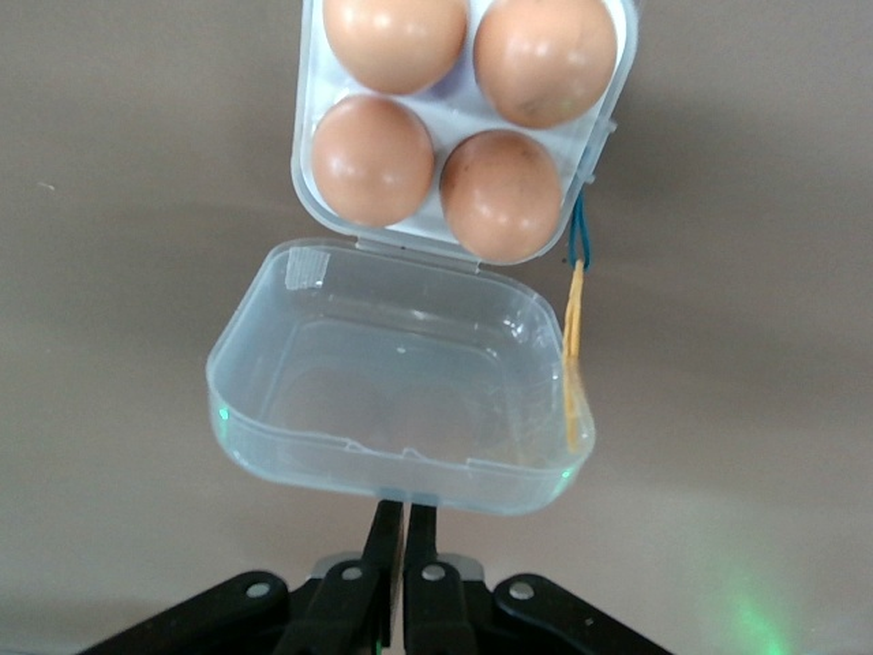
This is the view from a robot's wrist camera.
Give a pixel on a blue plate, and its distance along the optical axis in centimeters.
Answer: not in this picture
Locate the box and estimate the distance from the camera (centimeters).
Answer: (x=464, y=123), 18 centimetres
